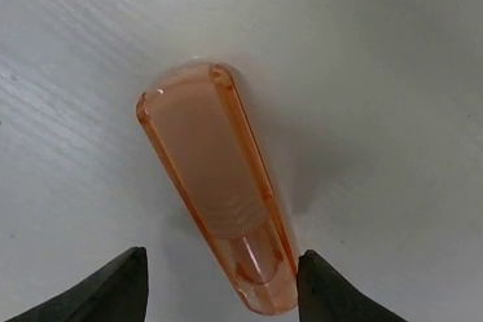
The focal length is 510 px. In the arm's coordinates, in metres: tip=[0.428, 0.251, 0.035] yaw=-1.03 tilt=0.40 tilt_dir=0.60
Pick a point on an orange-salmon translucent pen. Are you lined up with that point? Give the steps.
Orange-salmon translucent pen: at (214, 179)
Spot straight below the gripper: (221, 249)
Offset right in the image ≈ -0.002 m
Offset up in the image ≈ 0.024 m
Image right, in the arm's axes = (cos(yaw), sin(yaw)) = (cos(-1.03), sin(-1.03)) = (0.515, -0.857)
Image up, in the arm's axes = (-sin(yaw), cos(yaw)) = (0.857, 0.515)
Move = offset right · image right + offset up · image up = -0.002 · (0.515, -0.857) + 0.024 · (0.857, 0.515) = (0.020, 0.014) m
New position = tip + move = (0.428, 0.251) + (0.020, 0.014) = (0.448, 0.265) m
Distance to move = √(0.020² + 0.014²) = 0.024 m
Lined up (within 0.02 m)? 0.024 ≥ 0.02, so no
